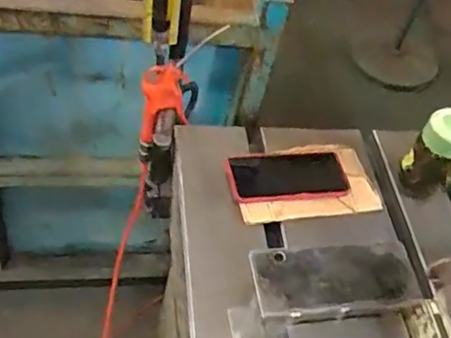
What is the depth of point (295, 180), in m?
0.794
